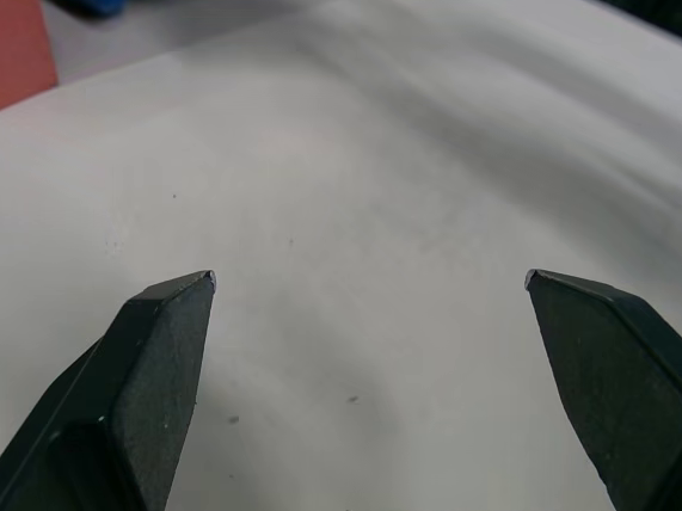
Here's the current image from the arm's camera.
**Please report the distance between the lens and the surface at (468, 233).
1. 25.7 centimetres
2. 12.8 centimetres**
1

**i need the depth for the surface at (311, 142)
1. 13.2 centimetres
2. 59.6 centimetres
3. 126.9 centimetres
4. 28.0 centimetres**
4

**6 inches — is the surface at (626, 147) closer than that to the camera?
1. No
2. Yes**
1

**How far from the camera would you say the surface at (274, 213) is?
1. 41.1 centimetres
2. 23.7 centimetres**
2

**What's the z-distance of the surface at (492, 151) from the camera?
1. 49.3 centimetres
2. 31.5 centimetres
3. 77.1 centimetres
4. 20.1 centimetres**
2

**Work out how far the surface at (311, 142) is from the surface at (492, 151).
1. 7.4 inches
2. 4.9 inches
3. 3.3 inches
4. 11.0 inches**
2

